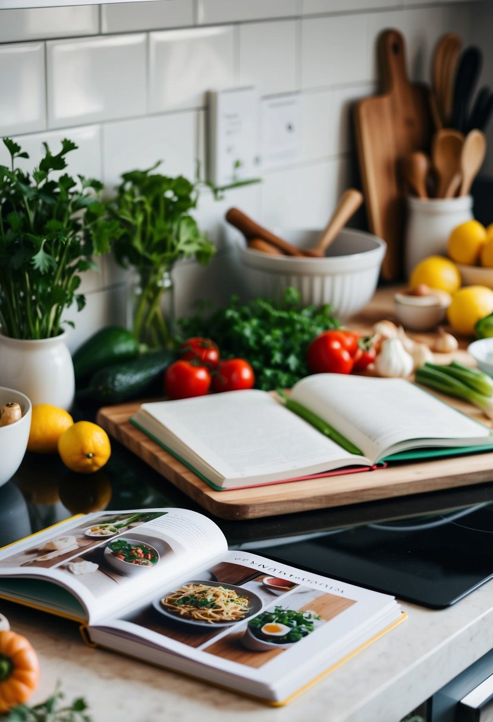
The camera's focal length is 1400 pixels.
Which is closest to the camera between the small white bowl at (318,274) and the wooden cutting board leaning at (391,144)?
The small white bowl sits closer.

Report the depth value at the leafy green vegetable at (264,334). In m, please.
Its depth is about 1.954 m.

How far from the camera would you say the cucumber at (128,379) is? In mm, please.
About 1885 mm.

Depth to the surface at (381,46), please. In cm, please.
I'd say 232.9 cm.

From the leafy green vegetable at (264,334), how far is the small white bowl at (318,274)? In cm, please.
Around 16.0 cm.

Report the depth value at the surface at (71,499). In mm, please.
Roughly 1688 mm from the viewpoint.

